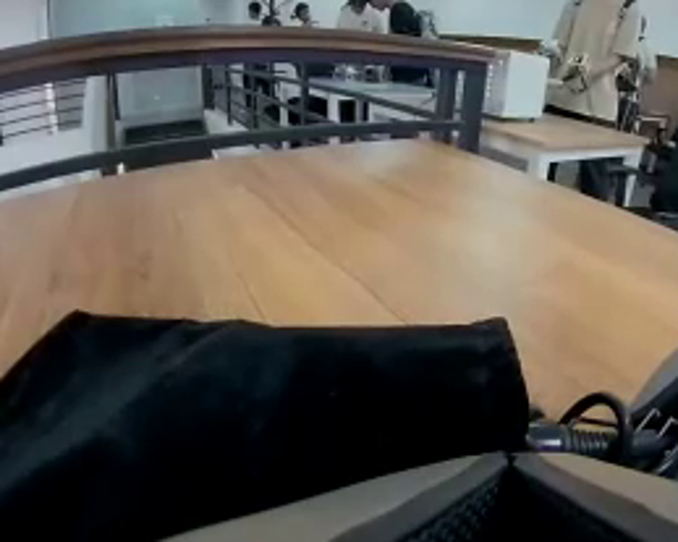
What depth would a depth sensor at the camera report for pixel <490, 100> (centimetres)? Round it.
Judging by eye, pixel <490, 100> is 137cm from the camera.
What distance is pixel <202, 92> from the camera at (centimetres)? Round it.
Pixel <202, 92> lies at roughly 595cm from the camera.
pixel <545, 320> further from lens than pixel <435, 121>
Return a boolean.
false
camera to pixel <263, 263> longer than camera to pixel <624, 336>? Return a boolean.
true
